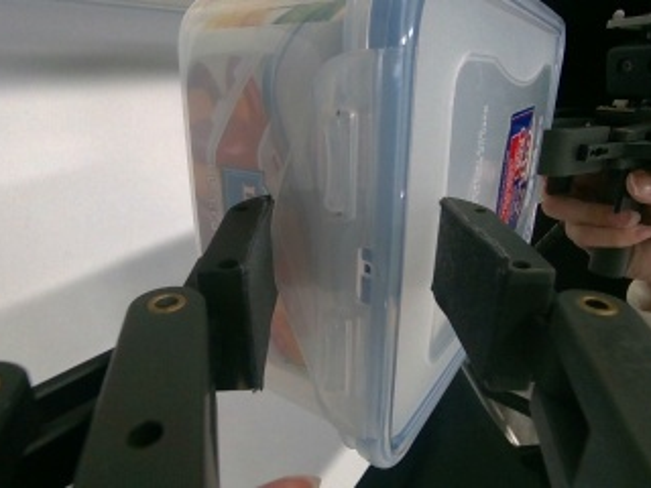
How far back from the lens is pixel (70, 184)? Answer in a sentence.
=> In this image, the depth of pixel (70, 184) is roughly 18.6 cm.
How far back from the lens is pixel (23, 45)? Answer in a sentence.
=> In this image, the depth of pixel (23, 45) is roughly 19.7 cm.
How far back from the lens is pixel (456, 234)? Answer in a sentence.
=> In this image, the depth of pixel (456, 234) is roughly 10.2 cm.
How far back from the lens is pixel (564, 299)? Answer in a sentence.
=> In this image, the depth of pixel (564, 299) is roughly 7.6 cm.
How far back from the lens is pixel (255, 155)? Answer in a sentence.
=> In this image, the depth of pixel (255, 155) is roughly 13.2 cm.
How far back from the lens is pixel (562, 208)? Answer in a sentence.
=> In this image, the depth of pixel (562, 208) is roughly 29.4 cm.
